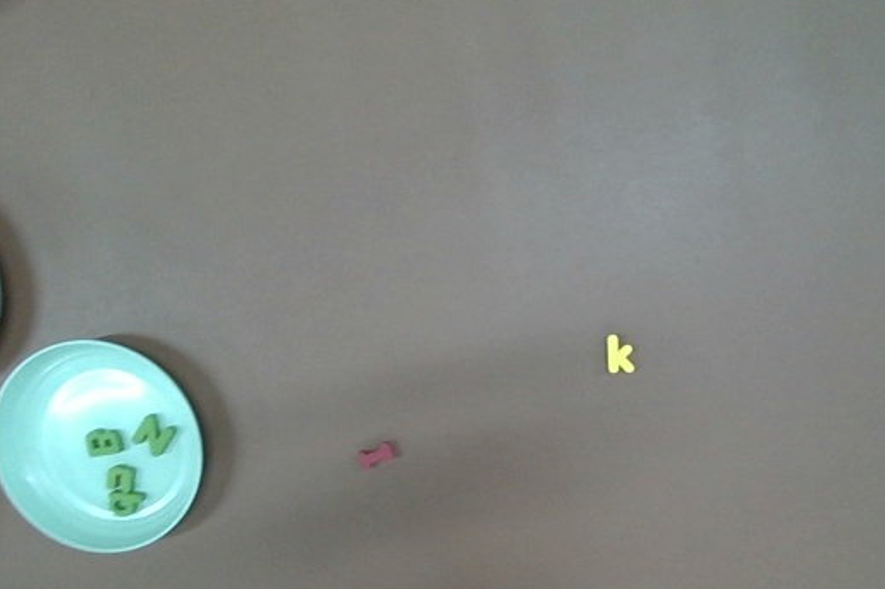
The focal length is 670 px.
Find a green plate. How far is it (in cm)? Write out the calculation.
Location: (97, 433)
Endpoints: (18, 367), (175, 524)
Size in the image = sqrt((175 - 18)^2 + (524 - 367)^2) = 222 px
Real size: about 19.8 cm
Depth = focal length * real size / size in the image = 670 * 19.8 / 222 = 59.8 cm
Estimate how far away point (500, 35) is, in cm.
54.4
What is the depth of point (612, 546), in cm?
60.8
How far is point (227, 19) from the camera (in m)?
0.555
